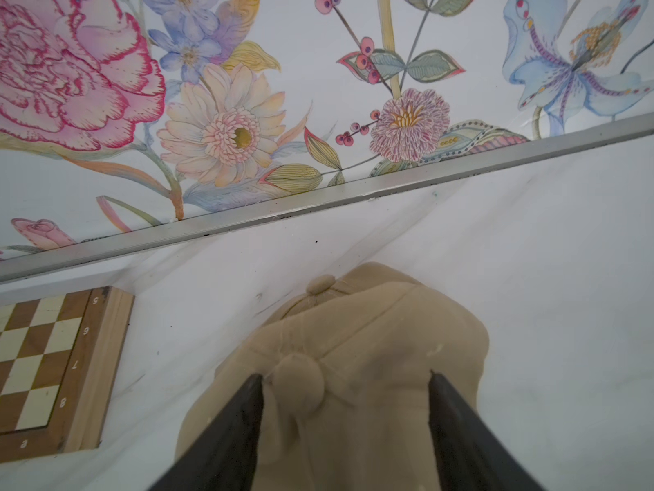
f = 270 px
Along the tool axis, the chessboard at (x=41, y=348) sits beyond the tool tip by 9.9 cm.
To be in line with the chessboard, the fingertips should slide 25.3 cm left.
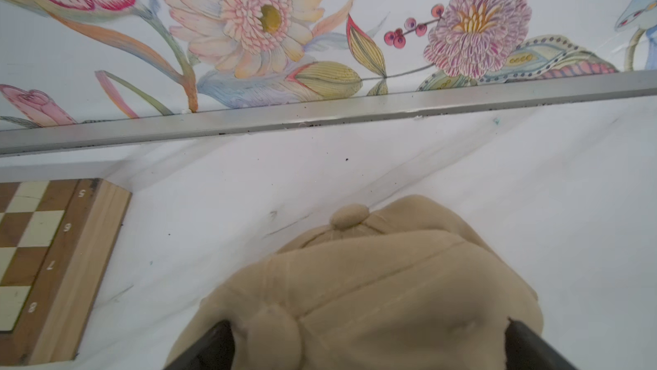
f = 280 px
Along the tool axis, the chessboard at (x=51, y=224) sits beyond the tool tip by 9.9 cm.
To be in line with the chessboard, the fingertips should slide 22.7 cm left.
